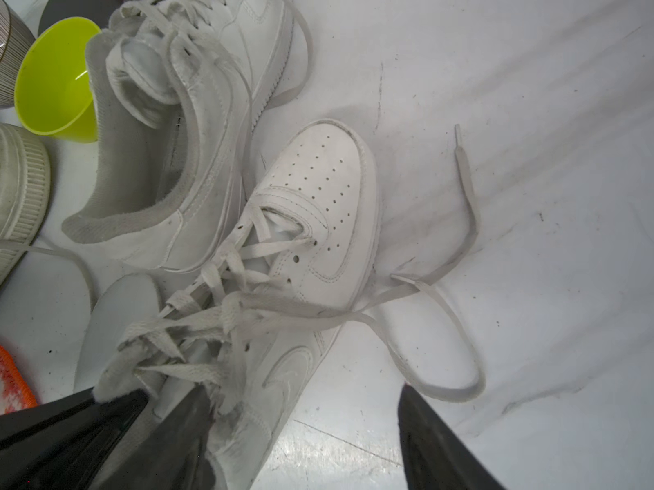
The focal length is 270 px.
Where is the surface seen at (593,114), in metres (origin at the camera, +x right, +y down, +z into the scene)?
(0.189, -0.087, 0.213)

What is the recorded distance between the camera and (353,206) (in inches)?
7.27

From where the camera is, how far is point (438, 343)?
205mm

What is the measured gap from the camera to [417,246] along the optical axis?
218 millimetres

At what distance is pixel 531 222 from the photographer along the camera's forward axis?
208mm

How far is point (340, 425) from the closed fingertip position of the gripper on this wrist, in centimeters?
13.5

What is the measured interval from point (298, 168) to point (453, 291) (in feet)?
0.46

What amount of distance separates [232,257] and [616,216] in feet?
0.83

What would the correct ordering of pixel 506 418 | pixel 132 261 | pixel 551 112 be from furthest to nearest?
pixel 551 112 > pixel 506 418 > pixel 132 261

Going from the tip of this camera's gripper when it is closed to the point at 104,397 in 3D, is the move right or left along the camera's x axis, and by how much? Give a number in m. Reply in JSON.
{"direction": "left", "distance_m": 0.104}

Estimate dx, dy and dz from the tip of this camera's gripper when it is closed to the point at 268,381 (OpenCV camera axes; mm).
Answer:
(-25, 20, 55)

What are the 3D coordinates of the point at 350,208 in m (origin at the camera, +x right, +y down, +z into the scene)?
(0.015, -0.022, 0.184)

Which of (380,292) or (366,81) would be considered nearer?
(380,292)

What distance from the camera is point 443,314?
208 millimetres

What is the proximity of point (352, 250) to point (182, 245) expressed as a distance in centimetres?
11.5

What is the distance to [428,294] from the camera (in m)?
0.21

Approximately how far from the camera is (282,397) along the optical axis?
6.28 inches

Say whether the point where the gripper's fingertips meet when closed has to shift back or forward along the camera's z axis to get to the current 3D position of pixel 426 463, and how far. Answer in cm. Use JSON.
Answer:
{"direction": "back", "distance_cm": 1.8}

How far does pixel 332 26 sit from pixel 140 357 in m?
0.29

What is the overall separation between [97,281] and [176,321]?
0.695ft

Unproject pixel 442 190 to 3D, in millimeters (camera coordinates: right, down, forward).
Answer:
(88, -39, 221)

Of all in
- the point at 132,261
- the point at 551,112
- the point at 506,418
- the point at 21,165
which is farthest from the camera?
the point at 21,165

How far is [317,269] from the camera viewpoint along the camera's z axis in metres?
0.17

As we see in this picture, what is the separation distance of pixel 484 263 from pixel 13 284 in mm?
468

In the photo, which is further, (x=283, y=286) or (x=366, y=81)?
(x=366, y=81)

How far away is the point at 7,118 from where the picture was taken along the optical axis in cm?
32.1

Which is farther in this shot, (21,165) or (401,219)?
(21,165)
